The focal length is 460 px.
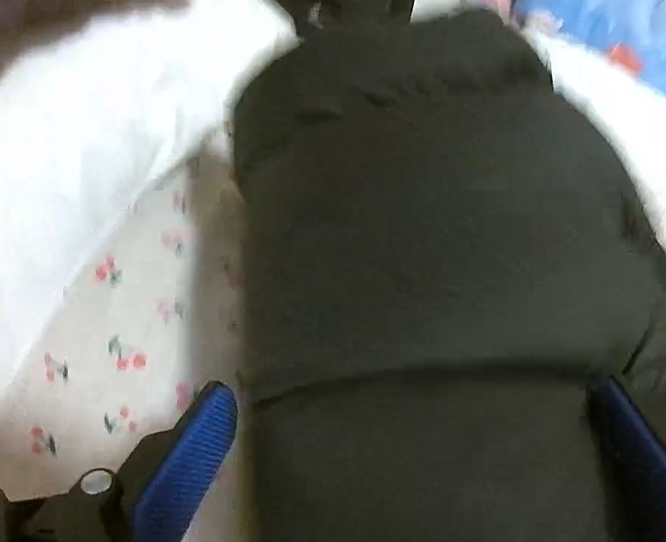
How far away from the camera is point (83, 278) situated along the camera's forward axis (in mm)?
186

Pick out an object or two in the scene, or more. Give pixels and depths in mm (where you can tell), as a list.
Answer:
- cherry-print sheet [132, 349]: 185 mm
- black padded jacket [435, 239]
- white quilt [42, 113]: 177 mm

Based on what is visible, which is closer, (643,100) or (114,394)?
(114,394)

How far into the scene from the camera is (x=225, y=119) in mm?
290

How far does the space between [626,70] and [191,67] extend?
0.936m

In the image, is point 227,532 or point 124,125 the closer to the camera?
point 227,532

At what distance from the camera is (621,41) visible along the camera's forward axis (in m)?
0.748

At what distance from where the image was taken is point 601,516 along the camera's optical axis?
7.5 cm

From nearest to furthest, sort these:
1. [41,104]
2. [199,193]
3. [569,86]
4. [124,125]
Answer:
1. [41,104]
2. [124,125]
3. [199,193]
4. [569,86]

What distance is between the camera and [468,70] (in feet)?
0.530

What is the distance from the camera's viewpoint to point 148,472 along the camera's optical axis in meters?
0.078

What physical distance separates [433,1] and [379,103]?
588 millimetres

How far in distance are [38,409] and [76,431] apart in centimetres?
1.8

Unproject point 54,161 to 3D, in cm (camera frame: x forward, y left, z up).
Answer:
(17.9, 13.1, 4.8)

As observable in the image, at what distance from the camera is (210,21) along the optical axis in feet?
0.986

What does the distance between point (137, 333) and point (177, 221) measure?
72mm

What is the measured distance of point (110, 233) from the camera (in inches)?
8.10

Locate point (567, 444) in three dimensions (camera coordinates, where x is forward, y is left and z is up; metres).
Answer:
(0.089, -0.052, -0.040)
